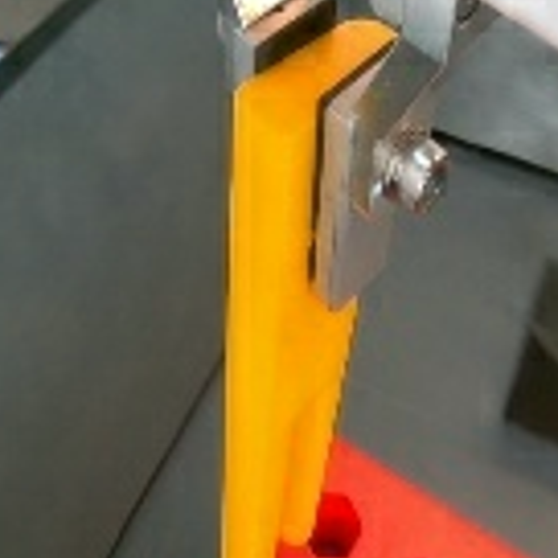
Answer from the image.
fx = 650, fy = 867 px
Depth reading at the spot at x=260, y=285? Roughly is fine.
Answer:
Maybe 0.15 m.
Depth reading at the spot at x=363, y=523? Roughly is fine.
Answer:
Maybe 0.38 m.
Depth reading at the spot at x=543, y=527? Roughly is fine.
Answer:
Maybe 0.43 m.
Depth reading at the spot at x=14, y=203? Roughly is fine.
Answer:
Maybe 0.42 m.
